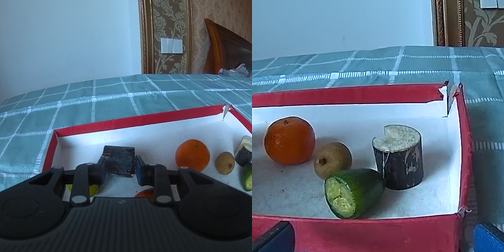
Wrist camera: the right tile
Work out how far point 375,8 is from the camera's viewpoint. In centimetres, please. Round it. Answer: 86 centimetres
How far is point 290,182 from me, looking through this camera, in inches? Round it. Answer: 10 inches
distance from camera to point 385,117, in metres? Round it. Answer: 0.34 metres
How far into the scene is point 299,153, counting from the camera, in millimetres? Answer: 266 millimetres
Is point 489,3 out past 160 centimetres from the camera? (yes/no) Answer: no
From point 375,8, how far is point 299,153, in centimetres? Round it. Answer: 69 centimetres
